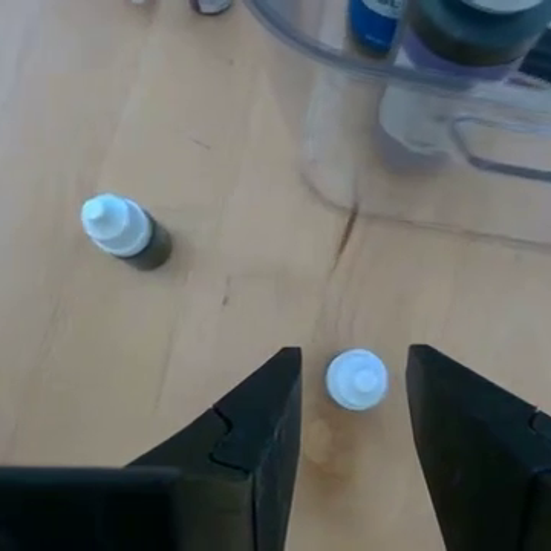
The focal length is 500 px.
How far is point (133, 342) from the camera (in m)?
0.182
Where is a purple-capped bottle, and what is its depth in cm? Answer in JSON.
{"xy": [469, 37], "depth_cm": 10.5}
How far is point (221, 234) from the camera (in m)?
0.188
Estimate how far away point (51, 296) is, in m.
0.185
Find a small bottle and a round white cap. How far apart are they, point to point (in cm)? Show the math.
Small bottle: at (123, 228), depth ≈ 14.9 cm
Round white cap: at (357, 375), depth ≈ 16.5 cm
Difference in the image plane ≈ 8.7 cm
Depth difference = 16.5 - 14.9 = 1.6 cm
Total distance = √(difference in the image plane² + depth difference²) = √(8.7² + 1.6²) = 8.8 cm
